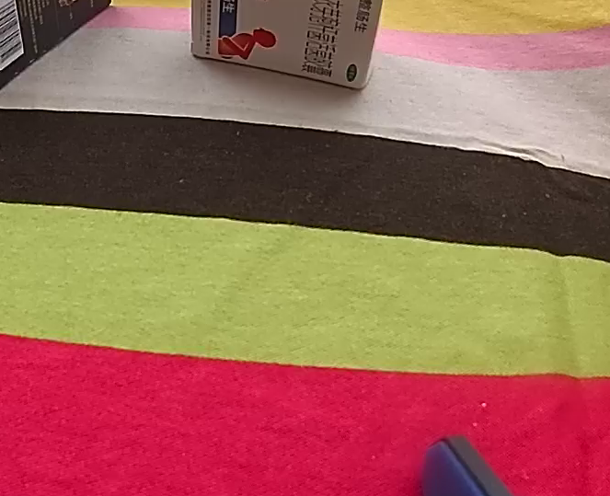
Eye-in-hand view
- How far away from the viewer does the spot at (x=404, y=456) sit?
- 0.117 m
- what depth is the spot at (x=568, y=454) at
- 0.123 m
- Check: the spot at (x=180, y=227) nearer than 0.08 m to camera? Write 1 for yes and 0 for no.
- 0
